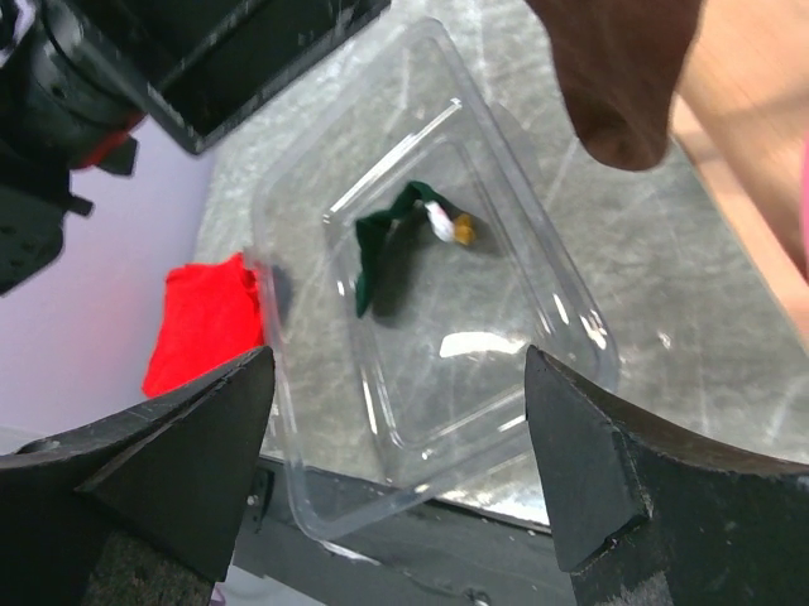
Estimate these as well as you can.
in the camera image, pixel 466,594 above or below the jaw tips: below
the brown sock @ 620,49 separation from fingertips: 195 mm
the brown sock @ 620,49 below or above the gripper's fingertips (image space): above
